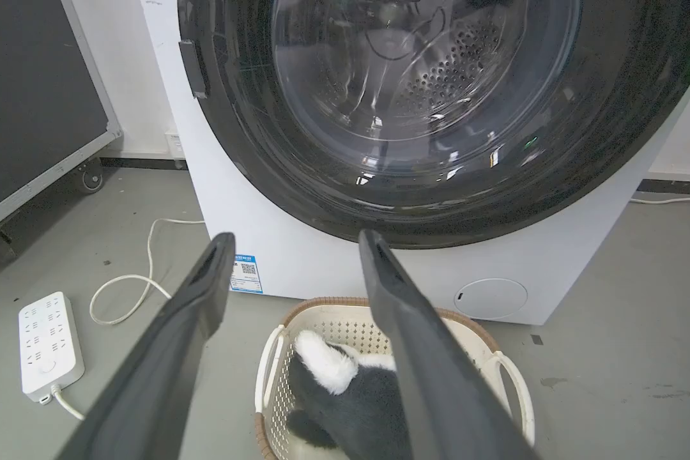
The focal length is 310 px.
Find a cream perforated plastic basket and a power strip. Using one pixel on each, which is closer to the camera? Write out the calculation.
Cream perforated plastic basket: at (332, 315), depth ≈ 48.5 cm
Power strip: at (48, 337), depth ≈ 60.5 cm
Depths: 48.5 < 60.5
Closer: cream perforated plastic basket
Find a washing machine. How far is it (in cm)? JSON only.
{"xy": [452, 123], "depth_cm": 39.8}
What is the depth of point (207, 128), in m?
0.426
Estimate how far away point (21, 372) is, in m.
0.580
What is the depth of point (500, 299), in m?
0.525
